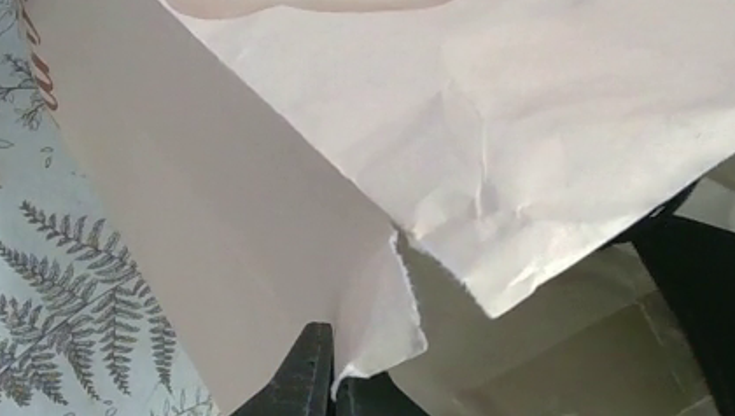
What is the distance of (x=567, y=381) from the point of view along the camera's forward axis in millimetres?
228

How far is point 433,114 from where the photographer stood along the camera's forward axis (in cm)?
12.3

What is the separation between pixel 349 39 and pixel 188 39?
32 mm

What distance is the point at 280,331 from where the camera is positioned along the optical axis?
5.88 inches

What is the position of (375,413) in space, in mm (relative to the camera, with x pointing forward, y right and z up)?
(94, 1, -26)

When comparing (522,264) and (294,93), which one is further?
(294,93)

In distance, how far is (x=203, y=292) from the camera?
176 millimetres

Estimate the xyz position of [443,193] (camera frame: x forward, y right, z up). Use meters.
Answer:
(0.109, 0.011, 0.002)

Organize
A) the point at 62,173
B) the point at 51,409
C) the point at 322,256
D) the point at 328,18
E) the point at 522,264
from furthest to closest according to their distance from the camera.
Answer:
the point at 62,173, the point at 51,409, the point at 328,18, the point at 322,256, the point at 522,264

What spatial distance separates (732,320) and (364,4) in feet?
0.42

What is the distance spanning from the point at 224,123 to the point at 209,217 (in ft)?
0.09

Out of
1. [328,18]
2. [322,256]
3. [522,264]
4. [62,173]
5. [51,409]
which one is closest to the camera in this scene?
[522,264]

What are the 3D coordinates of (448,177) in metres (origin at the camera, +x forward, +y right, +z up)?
(0.111, 0.012, 0.004)

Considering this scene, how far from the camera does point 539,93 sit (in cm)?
12.5

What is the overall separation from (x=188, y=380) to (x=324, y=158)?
23.7 centimetres

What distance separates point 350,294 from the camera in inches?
4.85

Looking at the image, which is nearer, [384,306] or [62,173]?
[384,306]

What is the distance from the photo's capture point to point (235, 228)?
152mm

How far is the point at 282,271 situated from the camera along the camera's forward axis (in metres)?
0.14

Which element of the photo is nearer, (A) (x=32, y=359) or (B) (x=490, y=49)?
(B) (x=490, y=49)

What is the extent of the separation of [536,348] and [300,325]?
0.384 ft

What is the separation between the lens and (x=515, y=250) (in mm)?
100

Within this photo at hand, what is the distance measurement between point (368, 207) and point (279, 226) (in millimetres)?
30
